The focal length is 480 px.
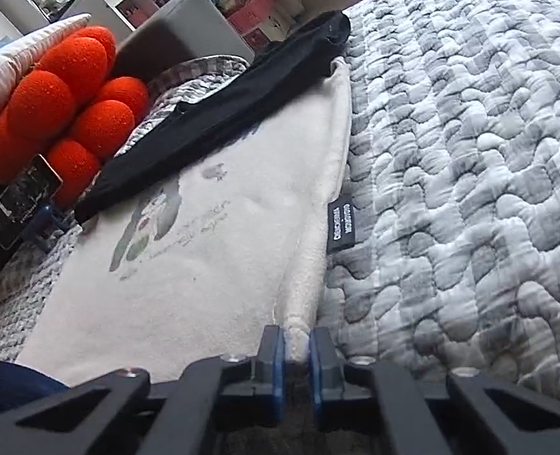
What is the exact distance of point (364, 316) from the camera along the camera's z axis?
0.701 feet

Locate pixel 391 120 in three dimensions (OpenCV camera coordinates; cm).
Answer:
(7.3, -7.0, 30.2)

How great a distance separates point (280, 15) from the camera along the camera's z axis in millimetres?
2147

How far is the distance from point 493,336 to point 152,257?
299 mm

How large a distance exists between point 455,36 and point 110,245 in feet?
1.268

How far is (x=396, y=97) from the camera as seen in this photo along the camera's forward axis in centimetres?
31.7

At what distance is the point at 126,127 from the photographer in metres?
0.817

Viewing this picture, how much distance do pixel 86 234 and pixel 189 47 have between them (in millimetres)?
499

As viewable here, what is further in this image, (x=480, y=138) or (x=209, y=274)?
(x=209, y=274)

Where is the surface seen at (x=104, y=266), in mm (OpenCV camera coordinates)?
(-176, 39, 456)

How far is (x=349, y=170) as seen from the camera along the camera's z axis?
29.6cm

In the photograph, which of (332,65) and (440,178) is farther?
(332,65)

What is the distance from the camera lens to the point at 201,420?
0.231 ft

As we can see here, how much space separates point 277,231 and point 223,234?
0.058m

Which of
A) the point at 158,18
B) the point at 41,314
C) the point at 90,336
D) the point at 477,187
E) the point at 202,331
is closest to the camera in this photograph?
the point at 477,187

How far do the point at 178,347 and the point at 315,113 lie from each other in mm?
204

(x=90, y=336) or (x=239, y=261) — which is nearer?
(x=239, y=261)

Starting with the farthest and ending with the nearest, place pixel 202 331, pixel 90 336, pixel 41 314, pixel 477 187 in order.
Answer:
pixel 41 314 → pixel 90 336 → pixel 202 331 → pixel 477 187

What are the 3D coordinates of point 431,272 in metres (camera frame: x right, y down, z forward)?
(0.067, 0.020, 0.204)

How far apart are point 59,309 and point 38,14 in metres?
1.379

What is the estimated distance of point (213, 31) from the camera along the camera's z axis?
949mm

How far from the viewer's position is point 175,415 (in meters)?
0.072

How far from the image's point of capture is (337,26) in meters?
0.430
